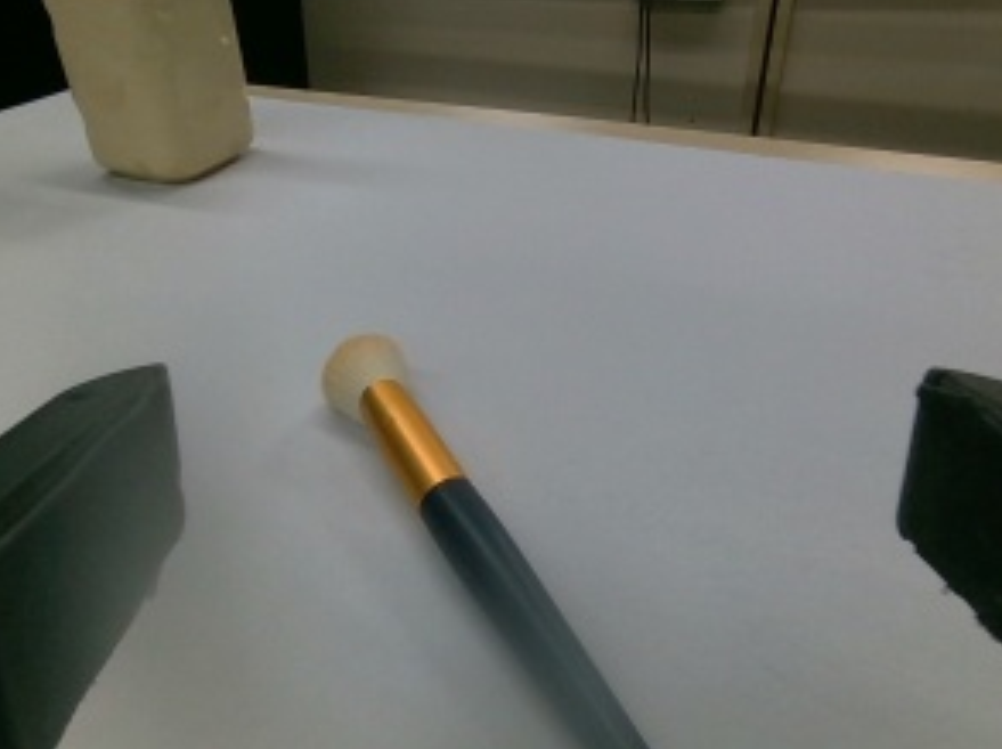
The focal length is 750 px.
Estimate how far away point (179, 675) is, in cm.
17.1
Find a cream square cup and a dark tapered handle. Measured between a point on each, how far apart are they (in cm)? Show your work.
Cream square cup: pixel (148, 42), depth ≈ 39.7 cm
Dark tapered handle: pixel (463, 524), depth ≈ 18.7 cm
Offset across the image ≈ 26.8 cm
Depth offset = 39.7 − 18.7 = 21.0 cm
Total distance = √(offset across the image² + depth offset²) = √(26.8² + 21.0²) = 34.0 cm
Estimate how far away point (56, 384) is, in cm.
27.3
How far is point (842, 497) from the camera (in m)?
0.208
